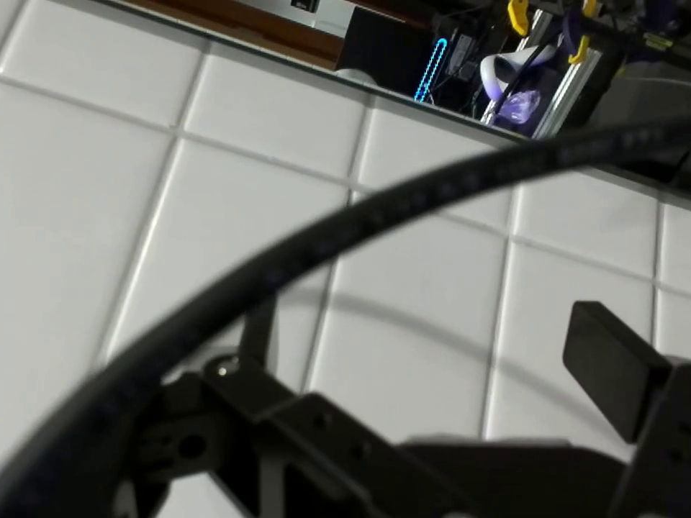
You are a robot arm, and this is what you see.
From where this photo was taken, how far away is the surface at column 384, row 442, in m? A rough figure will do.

0.09 m

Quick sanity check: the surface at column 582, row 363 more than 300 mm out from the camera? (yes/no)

no

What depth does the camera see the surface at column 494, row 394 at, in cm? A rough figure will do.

21 cm

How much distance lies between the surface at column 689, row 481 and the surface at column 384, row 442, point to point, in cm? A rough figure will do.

4 cm

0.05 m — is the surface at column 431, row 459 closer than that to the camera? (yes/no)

no

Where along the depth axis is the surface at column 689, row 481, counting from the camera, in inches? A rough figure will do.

3 in

